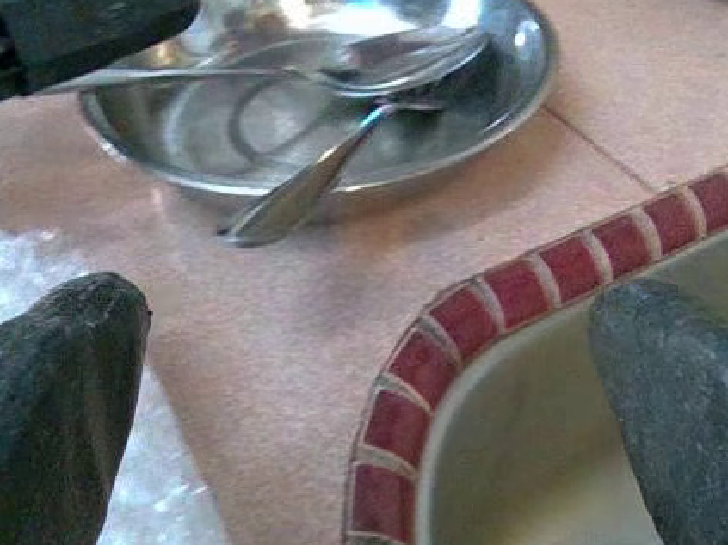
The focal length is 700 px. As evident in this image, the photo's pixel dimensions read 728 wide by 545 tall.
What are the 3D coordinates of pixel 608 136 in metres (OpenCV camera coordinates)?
(0.087, -0.049, 0.246)

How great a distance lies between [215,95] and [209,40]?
0.090ft

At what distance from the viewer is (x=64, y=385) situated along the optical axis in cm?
6.9

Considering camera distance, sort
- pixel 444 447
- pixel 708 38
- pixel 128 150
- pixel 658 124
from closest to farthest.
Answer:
pixel 444 447
pixel 128 150
pixel 658 124
pixel 708 38

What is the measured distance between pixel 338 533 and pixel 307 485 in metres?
0.014

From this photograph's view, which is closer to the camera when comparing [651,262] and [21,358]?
[21,358]

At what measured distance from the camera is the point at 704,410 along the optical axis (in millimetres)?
74

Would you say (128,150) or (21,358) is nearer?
(21,358)

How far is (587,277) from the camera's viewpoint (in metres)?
0.210

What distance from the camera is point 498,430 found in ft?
0.724

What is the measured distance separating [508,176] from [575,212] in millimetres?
26

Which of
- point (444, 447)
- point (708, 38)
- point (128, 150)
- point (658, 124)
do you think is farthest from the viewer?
point (708, 38)

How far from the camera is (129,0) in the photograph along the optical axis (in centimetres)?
21.3

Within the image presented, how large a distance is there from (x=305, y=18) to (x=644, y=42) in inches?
5.60

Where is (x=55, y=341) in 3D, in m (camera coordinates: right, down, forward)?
(-0.033, 0.007, 0.072)

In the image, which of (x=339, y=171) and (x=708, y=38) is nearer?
(x=339, y=171)

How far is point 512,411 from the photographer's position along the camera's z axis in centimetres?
22.1

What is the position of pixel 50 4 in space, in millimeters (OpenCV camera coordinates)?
(-91, -78, 195)

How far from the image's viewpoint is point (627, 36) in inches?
11.40

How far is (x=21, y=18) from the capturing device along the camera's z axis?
0.619 ft

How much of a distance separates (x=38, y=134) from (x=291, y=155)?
10.4cm

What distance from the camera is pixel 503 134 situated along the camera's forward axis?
208 millimetres

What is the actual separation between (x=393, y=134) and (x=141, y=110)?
9.2 centimetres
